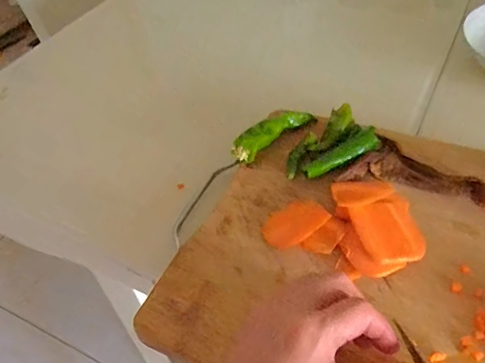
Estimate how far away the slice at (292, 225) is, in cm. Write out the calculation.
Edges: (267, 243), (317, 203)
Actual size ≈ 4.7 cm
Size in pixels = √((317 - 267)² + (243 - 203)²) = 64 px
Focal length ≈ 450 px
Depth = focal length × actual size / size in pixels = 450 × 4.7 / 64 = 33.0 cm
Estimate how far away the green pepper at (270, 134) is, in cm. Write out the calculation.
Edges: (236, 159), (307, 112)
Actual size ≈ 7.5 cm
Size in pixels = √((307 - 236)² + (159 - 112)²) = 85 px
Depth = focal length × actual size / size in pixels = 450 × 7.5 / 85 = 39.7 cm
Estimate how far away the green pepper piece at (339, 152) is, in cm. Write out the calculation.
Edges: (303, 170), (377, 135)
Actual size ≈ 6.7 cm
Size in pixels = √((377 - 303)² + (170 - 135)²) = 82 px
Depth = focal length × actual size / size in pixels = 450 × 6.7 / 82 = 36.8 cm
